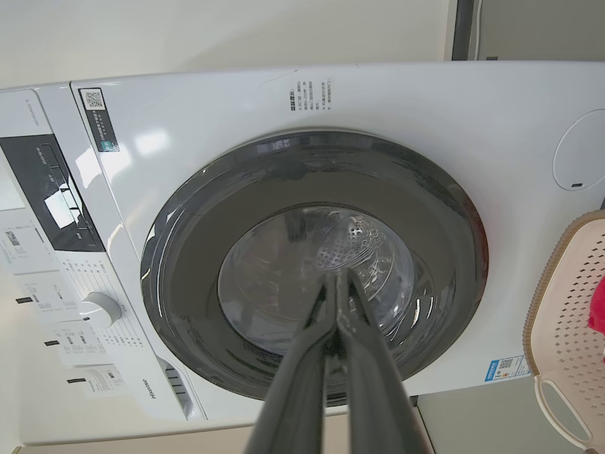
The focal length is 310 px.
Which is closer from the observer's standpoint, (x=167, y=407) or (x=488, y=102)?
(x=488, y=102)

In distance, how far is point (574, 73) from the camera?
0.993ft

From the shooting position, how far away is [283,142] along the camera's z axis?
316 millimetres

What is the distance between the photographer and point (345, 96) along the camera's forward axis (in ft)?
1.094

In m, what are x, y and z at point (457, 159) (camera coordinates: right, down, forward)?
(0.187, -0.081, 0.357)

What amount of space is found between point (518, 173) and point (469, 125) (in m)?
0.098

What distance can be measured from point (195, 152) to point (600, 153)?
0.500 m

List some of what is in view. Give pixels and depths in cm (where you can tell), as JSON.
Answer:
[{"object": "white dial", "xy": [101, 308], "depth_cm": 49.1}, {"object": "basket", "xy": [561, 315]}]

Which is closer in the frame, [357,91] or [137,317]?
[357,91]

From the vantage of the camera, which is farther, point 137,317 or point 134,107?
point 137,317

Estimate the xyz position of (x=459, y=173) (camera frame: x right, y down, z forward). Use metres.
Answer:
(0.194, -0.066, 0.366)

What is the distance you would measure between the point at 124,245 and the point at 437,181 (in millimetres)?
414

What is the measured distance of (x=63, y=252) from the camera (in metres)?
0.458

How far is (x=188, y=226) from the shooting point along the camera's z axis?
368 mm

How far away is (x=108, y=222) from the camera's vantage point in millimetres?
427

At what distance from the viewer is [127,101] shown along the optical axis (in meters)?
0.349

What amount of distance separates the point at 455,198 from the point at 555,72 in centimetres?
17.2

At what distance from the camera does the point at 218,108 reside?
13.70 inches
